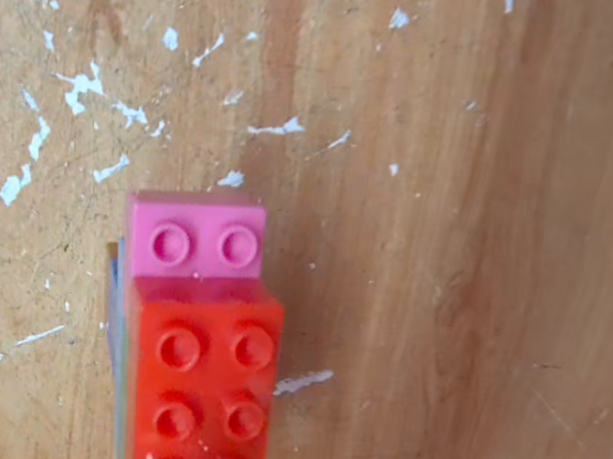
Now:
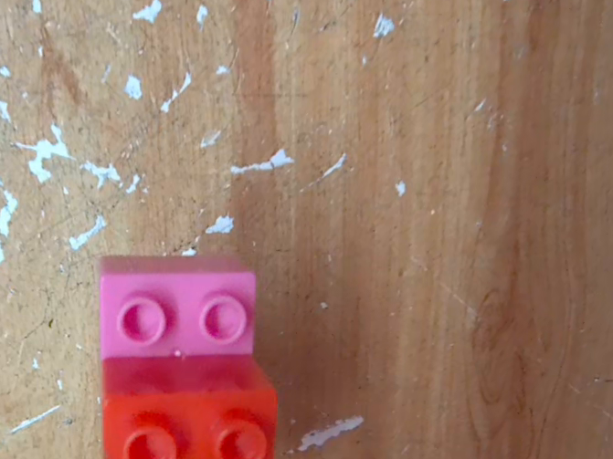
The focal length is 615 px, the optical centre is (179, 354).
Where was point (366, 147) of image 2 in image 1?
[369, 127]
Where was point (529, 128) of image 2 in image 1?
[510, 132]
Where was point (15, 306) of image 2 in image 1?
[35, 227]
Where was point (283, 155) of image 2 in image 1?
[296, 123]
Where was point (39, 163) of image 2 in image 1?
[75, 96]
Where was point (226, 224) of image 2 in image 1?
[236, 178]
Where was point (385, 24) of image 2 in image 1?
[400, 17]
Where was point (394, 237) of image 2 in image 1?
[382, 213]
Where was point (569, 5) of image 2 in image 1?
[559, 27]
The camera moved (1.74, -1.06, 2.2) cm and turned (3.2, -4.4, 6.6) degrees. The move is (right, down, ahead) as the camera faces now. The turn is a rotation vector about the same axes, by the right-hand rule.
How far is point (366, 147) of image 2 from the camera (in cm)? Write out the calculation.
In image 1: (369, 127)
Lens distortion: small, but non-square pixels can throw off triangulation
Estimated depth ≈ 21.5 cm
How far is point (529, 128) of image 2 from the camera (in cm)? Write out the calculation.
In image 1: (510, 132)
Lens distortion: small, but non-square pixels can throw off triangulation
Estimated depth ≈ 22.1 cm
